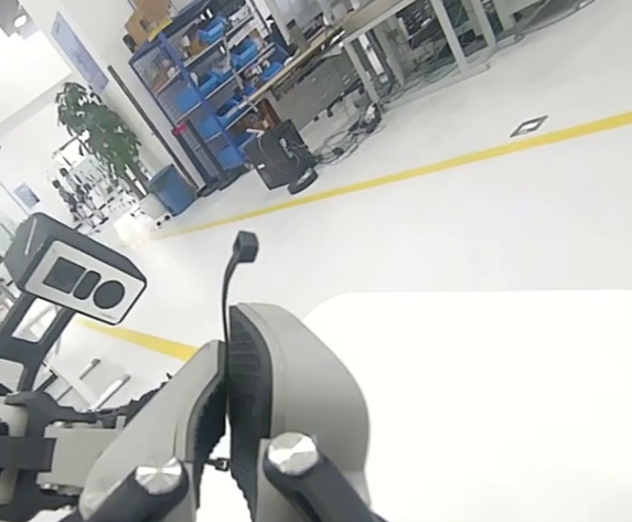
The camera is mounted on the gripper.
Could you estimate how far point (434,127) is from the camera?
Approximately 328 centimeters
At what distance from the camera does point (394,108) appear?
Approximately 411 centimeters
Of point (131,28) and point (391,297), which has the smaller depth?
Point (391,297)
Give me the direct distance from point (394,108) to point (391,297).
Approximately 368 centimeters
